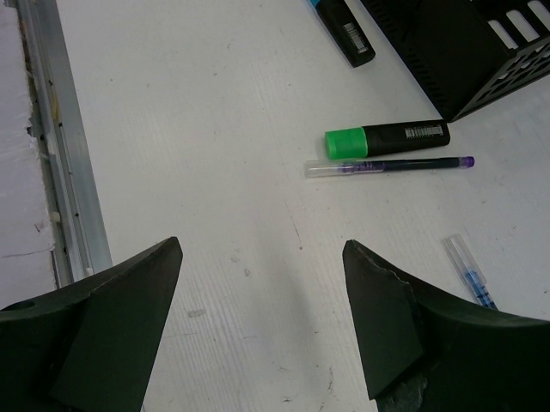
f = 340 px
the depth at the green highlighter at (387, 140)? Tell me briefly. Roughly 28.2 cm.
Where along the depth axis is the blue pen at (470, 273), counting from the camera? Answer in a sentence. The depth is 26.3 cm.
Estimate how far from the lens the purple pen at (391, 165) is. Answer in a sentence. The purple pen at (391, 165) sits about 28.4 cm away.
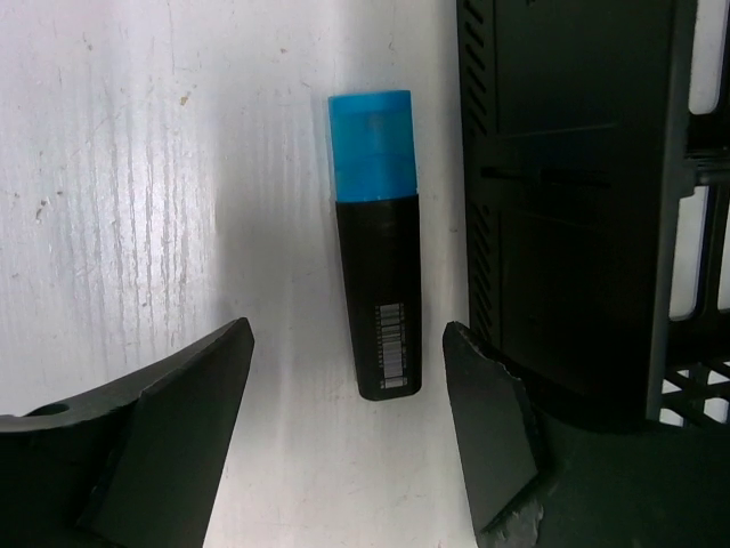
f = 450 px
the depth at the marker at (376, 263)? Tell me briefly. Roughly 14.5 cm.
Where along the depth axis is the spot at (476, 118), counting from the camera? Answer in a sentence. The depth is 14.2 cm.
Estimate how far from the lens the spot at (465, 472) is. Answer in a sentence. The spot at (465, 472) sits about 11.7 cm away.
